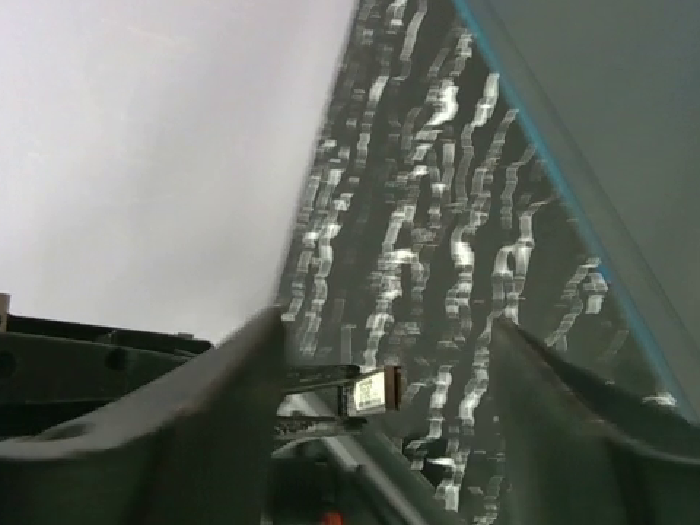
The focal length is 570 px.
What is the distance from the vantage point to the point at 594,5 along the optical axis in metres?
0.317

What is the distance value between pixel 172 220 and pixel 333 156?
8.58 inches

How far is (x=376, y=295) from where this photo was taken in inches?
21.24

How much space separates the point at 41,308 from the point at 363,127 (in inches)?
16.79

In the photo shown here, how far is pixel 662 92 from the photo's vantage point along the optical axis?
0.893 feet

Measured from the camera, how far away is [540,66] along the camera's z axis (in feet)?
1.138

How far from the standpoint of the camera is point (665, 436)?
0.070m

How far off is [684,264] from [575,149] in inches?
3.72

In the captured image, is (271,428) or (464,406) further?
(464,406)

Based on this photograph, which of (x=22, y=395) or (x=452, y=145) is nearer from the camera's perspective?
(x=22, y=395)

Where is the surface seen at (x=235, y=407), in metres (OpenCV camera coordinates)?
(-0.020, 0.025, 0.102)

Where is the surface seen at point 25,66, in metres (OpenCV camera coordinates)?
(-0.333, -0.202, 0.605)

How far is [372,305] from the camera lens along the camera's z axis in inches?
21.33

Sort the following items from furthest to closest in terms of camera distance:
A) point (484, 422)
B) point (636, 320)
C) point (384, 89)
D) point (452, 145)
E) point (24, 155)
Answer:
point (24, 155)
point (384, 89)
point (452, 145)
point (484, 422)
point (636, 320)

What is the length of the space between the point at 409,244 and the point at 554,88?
0.682 ft

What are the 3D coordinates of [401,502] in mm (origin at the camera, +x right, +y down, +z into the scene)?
(42, 194, 461)

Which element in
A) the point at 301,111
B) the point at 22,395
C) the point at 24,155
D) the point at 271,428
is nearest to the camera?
the point at 271,428

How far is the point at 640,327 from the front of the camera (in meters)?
0.264

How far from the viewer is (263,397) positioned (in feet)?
0.403

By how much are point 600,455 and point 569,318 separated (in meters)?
0.303

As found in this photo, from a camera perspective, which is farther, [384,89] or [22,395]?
[384,89]

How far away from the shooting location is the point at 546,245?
0.375m

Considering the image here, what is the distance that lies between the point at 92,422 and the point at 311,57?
0.708 meters
